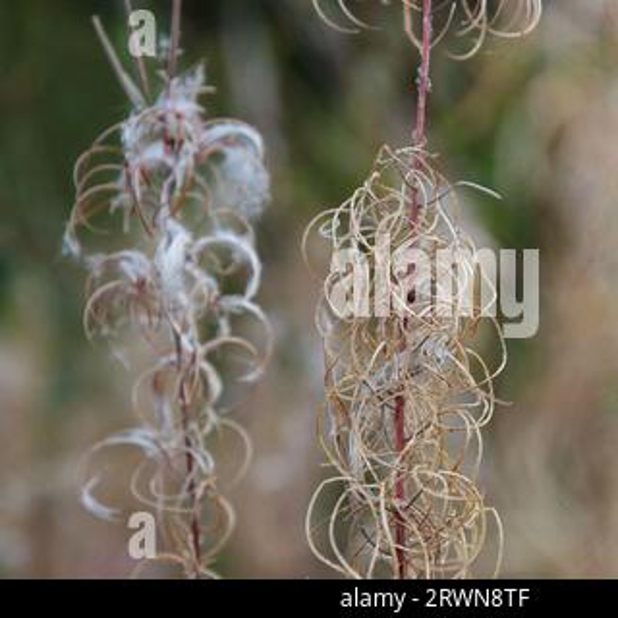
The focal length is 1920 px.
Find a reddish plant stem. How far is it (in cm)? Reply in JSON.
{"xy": [188, 458], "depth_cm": 68.9}
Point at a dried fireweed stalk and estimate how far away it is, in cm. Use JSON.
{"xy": [414, 367], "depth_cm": 62.8}
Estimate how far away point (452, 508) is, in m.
0.65
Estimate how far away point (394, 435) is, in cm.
62.4
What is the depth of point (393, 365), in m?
0.63
